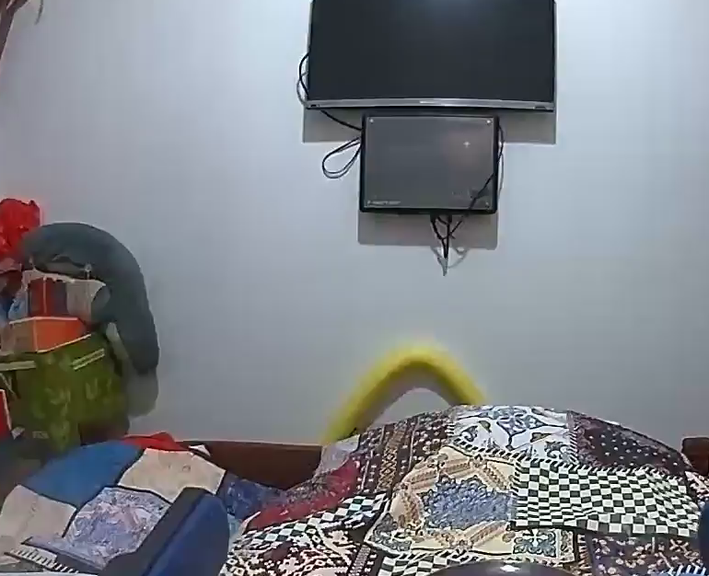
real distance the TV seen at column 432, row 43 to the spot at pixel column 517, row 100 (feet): 1.0
